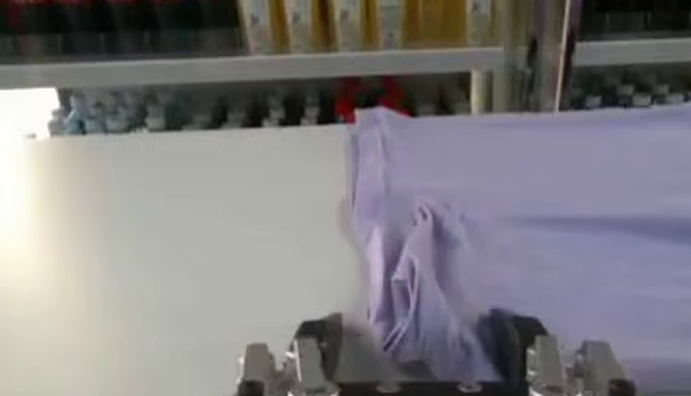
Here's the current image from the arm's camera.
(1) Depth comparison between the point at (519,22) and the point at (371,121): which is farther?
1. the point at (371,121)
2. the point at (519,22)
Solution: 2.
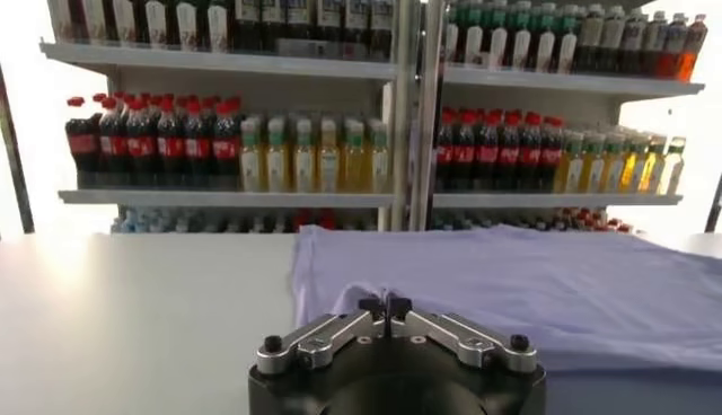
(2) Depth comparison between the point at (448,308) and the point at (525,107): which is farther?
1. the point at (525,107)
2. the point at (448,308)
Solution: 1.
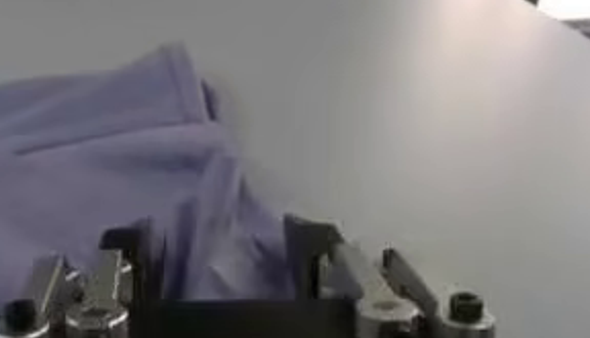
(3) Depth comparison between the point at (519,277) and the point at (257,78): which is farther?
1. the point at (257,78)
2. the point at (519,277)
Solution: 1.
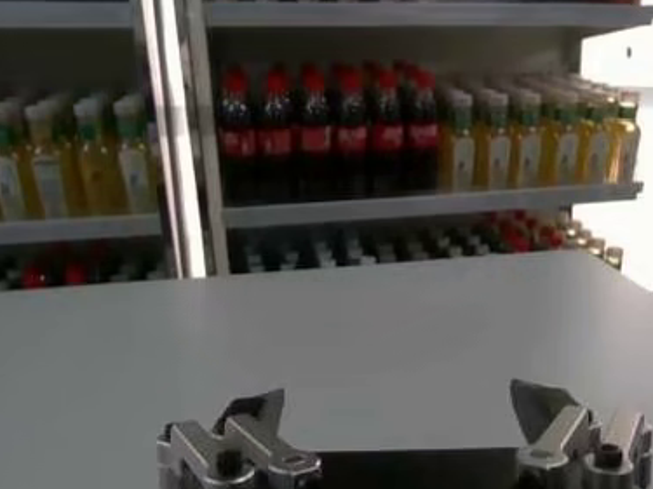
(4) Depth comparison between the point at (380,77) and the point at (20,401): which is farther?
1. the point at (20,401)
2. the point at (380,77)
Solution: 2.
